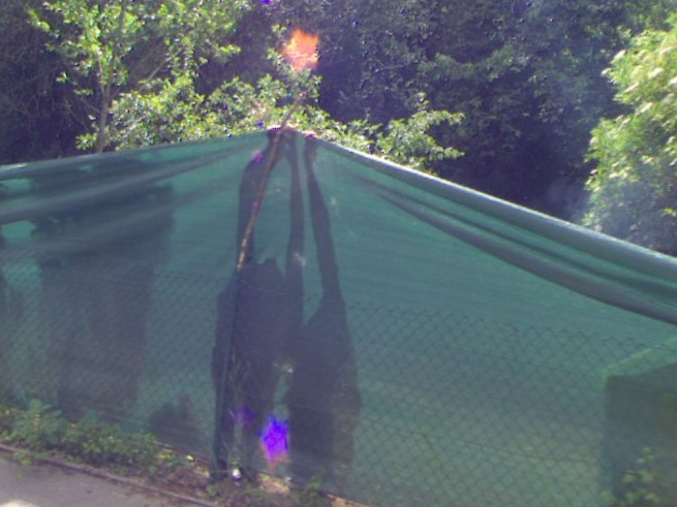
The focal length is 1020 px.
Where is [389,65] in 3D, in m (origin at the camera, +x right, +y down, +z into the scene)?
(0.90, -3.36, 19.11)

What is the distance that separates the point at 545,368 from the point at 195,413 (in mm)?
2163

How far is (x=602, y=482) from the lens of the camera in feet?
16.5

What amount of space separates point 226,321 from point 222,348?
6.1 inches

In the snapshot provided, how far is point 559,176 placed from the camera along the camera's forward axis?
2298cm

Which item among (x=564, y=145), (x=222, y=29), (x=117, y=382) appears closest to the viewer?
(x=117, y=382)

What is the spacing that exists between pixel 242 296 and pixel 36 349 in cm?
174

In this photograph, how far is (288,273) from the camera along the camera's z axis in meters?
5.93

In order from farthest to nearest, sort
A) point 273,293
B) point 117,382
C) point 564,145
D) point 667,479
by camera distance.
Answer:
point 564,145
point 117,382
point 273,293
point 667,479

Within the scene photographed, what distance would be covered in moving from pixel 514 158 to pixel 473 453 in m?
19.4

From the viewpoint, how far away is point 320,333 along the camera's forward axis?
19.0 feet

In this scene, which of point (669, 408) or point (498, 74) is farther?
point (498, 74)

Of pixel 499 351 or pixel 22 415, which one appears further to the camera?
pixel 22 415

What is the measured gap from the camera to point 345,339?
574 cm

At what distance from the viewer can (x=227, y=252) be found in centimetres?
610

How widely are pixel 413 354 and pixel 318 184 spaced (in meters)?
1.06

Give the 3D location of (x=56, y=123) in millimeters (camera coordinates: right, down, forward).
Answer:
(-7585, -3359, 26848)

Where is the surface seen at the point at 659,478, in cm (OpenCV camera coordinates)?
(145, 99, 477)

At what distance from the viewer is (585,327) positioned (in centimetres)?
513

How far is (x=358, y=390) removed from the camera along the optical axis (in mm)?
5594

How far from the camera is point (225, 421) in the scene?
599 centimetres

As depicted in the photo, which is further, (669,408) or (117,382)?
(117,382)

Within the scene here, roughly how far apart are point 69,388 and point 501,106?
1367cm
